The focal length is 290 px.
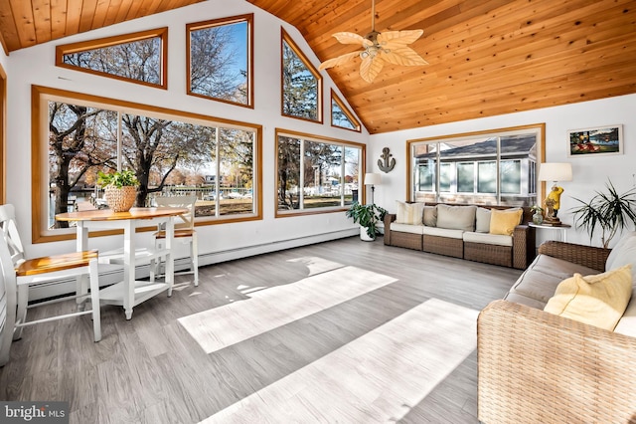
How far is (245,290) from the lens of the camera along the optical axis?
11.4 feet

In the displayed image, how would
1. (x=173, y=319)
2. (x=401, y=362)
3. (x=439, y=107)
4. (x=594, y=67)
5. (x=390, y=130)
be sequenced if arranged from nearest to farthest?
(x=401, y=362) → (x=173, y=319) → (x=594, y=67) → (x=439, y=107) → (x=390, y=130)

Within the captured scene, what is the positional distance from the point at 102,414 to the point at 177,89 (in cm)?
397

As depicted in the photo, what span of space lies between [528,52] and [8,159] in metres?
6.64

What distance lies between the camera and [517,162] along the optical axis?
714cm

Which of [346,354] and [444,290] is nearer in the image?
[346,354]

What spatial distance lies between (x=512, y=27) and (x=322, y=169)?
4022 millimetres

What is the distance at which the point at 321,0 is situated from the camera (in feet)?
16.0

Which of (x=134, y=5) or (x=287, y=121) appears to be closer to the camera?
(x=134, y=5)

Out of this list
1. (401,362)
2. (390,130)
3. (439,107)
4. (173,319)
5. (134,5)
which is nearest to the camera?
(401,362)

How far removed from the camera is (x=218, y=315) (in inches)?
109

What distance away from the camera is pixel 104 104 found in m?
3.51

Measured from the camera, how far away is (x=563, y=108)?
15.5 feet

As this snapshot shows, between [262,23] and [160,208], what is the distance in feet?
13.0

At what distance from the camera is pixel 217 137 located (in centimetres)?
468

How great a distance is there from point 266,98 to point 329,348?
4.49m

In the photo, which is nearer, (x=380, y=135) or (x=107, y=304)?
(x=107, y=304)

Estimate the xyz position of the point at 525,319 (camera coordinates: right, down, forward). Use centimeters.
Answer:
(91, 47, 126)

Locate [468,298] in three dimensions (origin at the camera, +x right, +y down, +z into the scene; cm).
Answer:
(169, 97, 322)

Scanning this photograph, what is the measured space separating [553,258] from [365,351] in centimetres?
221

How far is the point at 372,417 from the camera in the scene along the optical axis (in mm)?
1539

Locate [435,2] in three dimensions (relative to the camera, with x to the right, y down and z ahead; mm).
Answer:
(1717, -3051, 4176)

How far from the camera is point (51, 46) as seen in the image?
3180mm
